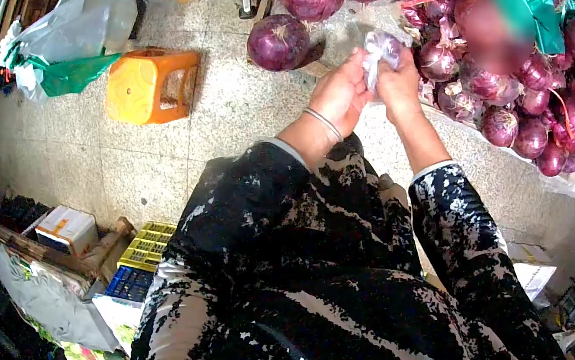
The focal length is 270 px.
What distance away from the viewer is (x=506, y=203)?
122.9 centimetres

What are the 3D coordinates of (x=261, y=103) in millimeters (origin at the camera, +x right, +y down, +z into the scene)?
(-120, -328, 1125)

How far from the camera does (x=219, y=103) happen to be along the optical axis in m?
1.138

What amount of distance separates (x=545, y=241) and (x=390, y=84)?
7.021ft

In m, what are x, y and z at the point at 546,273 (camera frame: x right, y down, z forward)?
(1.699, 0.563, 1.075)

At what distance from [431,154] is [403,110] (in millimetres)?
68

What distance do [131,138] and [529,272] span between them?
244.1 cm

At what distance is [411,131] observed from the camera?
1.028 feet

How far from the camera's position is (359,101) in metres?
0.347

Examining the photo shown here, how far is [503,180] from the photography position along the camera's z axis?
1.170m

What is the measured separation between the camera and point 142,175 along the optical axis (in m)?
1.322

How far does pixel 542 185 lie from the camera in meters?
0.591

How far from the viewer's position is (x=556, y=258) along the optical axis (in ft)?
4.375

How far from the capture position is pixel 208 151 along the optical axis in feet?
3.996

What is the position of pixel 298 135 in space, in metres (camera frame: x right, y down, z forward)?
(0.011, -0.049, 0.294)
